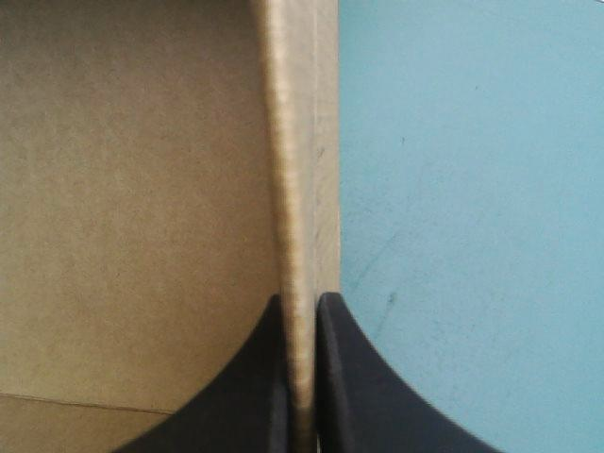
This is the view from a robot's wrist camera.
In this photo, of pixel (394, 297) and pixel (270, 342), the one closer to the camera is pixel (270, 342).
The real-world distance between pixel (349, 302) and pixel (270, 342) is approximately 31 cm.
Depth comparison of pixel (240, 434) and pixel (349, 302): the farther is pixel (349, 302).
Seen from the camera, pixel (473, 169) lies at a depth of 42 cm.
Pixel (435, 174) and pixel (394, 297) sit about 12 cm from each other.
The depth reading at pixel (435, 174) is 42 cm.
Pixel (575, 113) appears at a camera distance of 43 cm.
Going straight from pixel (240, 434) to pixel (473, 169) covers 40 cm.
